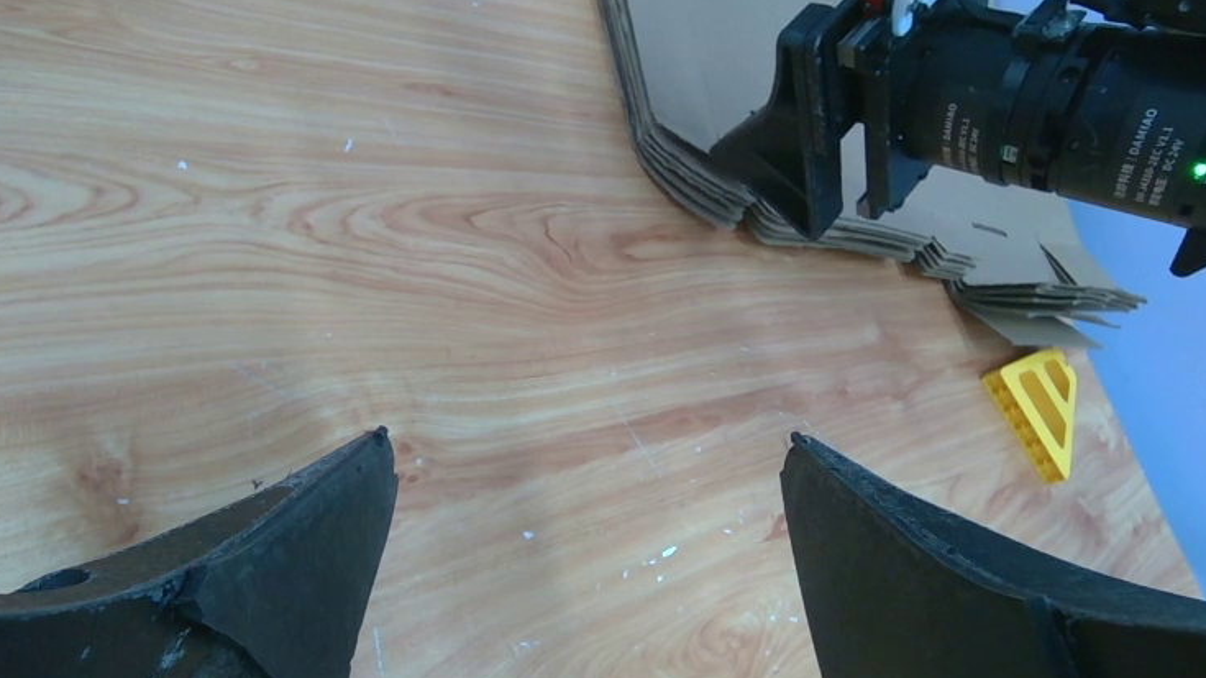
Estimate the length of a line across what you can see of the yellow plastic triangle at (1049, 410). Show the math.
True span: about 8.1 cm
Endpoints: (1018, 360), (1072, 448)
Apparent span = sqrt((1072 - 1018)^2 + (448 - 360)^2) = 103 px
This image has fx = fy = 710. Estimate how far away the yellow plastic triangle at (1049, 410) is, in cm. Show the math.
Depth = focal length * true span / apparent span = 710 * 8.1 / 103 = 55.8 cm
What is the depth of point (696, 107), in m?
0.415
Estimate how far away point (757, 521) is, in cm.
34.7
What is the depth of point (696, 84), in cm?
42.4
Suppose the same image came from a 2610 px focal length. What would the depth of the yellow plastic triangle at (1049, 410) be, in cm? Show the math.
Depth = focal length * true span / apparent span = 2610 * 8.1 / 103 = 205.3 cm
